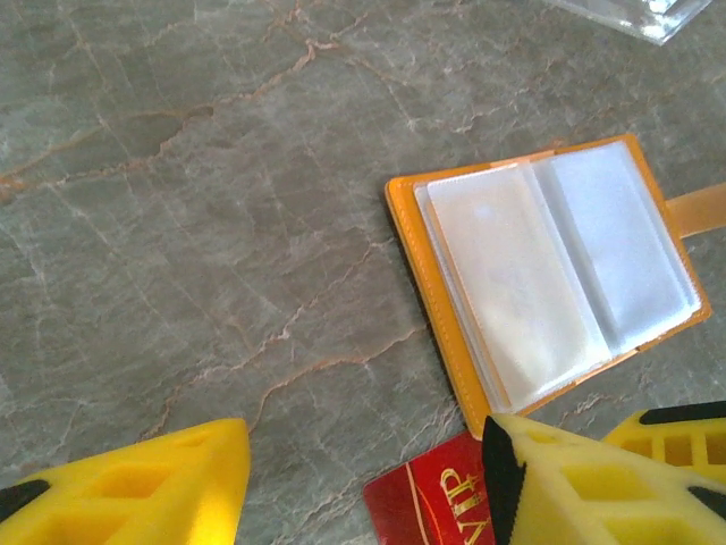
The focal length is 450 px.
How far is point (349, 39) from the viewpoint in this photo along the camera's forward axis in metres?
0.196

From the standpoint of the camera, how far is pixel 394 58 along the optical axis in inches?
7.96

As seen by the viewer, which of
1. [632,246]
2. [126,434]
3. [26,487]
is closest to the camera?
[26,487]

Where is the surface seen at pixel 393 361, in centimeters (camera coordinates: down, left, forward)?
(3.3, -1.3, 16.6)

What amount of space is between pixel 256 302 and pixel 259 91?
84mm

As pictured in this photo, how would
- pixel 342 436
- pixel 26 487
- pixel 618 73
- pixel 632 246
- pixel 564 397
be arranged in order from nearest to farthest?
pixel 26 487 < pixel 342 436 < pixel 564 397 < pixel 632 246 < pixel 618 73

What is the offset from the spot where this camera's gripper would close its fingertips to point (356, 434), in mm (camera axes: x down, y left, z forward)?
(21, 1, 61)

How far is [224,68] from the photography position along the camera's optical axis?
171mm

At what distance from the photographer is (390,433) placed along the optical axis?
0.521ft

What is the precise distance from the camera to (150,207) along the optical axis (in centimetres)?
14.9

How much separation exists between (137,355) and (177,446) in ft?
0.229

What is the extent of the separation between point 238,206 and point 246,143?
26mm

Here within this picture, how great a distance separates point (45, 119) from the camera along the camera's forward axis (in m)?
0.144

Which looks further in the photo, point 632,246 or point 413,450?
point 632,246

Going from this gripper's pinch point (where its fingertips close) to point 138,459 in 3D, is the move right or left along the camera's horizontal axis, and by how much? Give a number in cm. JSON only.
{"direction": "left", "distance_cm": 3.7}

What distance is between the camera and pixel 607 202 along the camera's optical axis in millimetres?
217

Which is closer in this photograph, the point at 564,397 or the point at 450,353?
the point at 450,353

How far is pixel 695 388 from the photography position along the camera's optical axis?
21.9 cm

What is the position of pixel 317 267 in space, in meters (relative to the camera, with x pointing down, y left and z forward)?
(-0.002, 0.015, 0.164)

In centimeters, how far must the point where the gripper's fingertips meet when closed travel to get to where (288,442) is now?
6.1

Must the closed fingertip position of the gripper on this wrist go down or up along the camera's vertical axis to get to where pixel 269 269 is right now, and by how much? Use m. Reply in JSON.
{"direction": "up", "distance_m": 0.036}

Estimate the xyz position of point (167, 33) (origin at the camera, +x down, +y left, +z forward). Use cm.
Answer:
(-9.0, 7.2, 16.6)

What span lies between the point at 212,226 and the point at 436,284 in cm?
8.5

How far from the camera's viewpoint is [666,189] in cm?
25.0

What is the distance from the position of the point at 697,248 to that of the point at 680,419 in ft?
0.480

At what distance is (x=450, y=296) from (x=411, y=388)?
38 millimetres
